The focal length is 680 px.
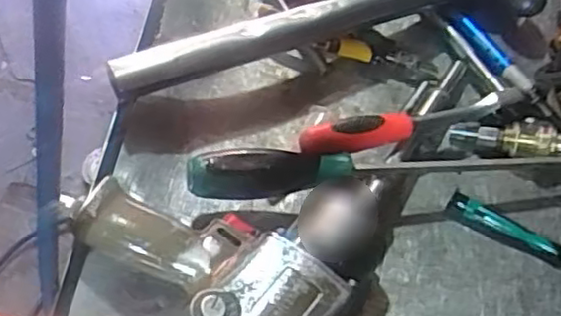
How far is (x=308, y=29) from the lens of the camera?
0.542m

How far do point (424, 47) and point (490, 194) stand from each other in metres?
0.147

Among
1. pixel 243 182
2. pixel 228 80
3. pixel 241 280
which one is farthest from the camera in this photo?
pixel 228 80

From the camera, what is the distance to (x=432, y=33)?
0.620m

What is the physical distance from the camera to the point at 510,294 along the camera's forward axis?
50.0 centimetres

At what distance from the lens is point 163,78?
0.494 metres

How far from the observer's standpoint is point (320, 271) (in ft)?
1.373

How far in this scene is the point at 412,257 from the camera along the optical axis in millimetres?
508

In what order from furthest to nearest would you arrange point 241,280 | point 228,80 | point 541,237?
point 228,80 → point 541,237 → point 241,280

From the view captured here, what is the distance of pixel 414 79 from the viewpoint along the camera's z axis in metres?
0.591

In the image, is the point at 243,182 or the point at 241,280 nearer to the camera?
the point at 241,280

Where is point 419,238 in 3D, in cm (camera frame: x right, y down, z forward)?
(10.1, 5.9, 51.8)

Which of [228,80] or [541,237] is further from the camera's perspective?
[228,80]

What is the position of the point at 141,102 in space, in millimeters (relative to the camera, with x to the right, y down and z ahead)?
(-109, -43, 524)

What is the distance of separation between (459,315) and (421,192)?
0.096 metres

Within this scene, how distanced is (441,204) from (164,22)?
0.272 meters

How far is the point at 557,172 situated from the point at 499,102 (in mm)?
70

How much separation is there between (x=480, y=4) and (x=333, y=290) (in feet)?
1.065

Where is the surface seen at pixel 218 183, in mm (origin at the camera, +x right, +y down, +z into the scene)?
(-42, 17, 462)

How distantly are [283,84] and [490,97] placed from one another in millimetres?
164

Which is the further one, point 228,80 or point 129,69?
point 228,80

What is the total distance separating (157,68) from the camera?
0.489 m

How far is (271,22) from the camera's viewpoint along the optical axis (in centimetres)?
53.0
